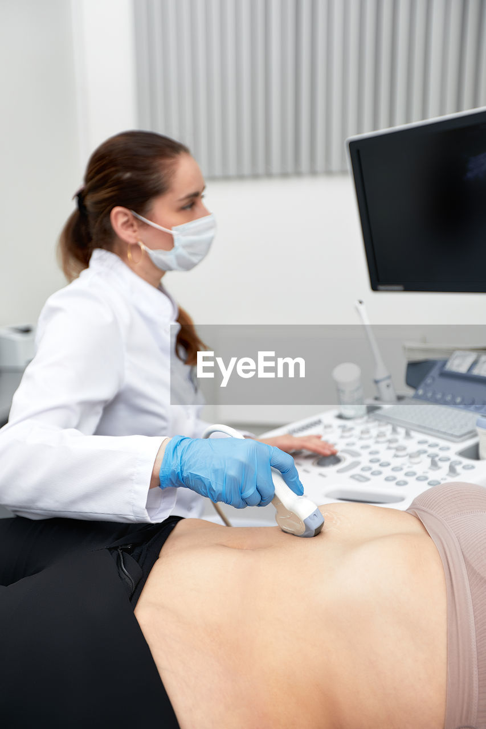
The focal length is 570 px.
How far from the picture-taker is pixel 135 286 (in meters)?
1.37

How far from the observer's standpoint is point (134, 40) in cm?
260

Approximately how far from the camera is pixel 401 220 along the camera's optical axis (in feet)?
4.99

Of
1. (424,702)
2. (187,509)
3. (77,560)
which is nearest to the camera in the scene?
(424,702)

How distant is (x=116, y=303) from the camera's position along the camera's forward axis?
1285 mm

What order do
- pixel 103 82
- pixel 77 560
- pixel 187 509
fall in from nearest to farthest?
pixel 77 560 < pixel 187 509 < pixel 103 82

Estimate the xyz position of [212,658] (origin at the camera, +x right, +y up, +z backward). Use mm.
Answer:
(-37, -351, -675)

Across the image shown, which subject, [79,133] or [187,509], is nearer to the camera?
[187,509]

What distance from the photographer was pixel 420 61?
2.32 metres

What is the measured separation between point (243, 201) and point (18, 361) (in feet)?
4.11

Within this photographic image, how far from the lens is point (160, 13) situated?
254 cm

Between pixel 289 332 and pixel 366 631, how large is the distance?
2089 mm

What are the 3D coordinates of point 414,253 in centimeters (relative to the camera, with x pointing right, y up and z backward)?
(46, 30, -153)

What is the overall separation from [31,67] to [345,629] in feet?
8.33

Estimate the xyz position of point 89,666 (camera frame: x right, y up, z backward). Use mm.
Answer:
(-181, -356, -667)

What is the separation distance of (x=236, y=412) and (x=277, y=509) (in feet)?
6.33

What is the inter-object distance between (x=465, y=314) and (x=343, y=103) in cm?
106

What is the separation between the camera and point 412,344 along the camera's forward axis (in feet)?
5.51

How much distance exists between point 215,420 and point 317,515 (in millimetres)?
2049

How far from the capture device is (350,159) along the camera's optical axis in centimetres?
157

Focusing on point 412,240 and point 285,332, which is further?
point 285,332

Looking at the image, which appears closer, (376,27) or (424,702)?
(424,702)

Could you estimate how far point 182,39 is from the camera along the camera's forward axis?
2.55m
